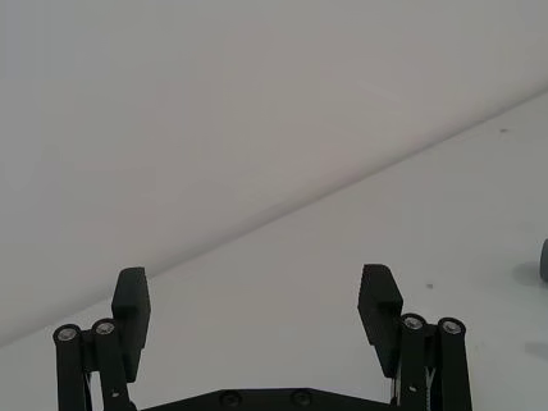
Along the camera's viewing axis, the spot at pixel (x=243, y=45) is 37 cm out.
Measured from the camera, the spot at pixel (x=283, y=318) is 32 cm away.
The camera depth at the spot at pixel (x=16, y=379) is 28 cm.
The camera is separated from the spot at pixel (x=37, y=80) by 29 cm.
The depth of the spot at pixel (x=502, y=400) is 26 cm.
The spot at pixel (x=243, y=45) lies at a distance from the spot at pixel (x=16, y=379) of about 27 cm.
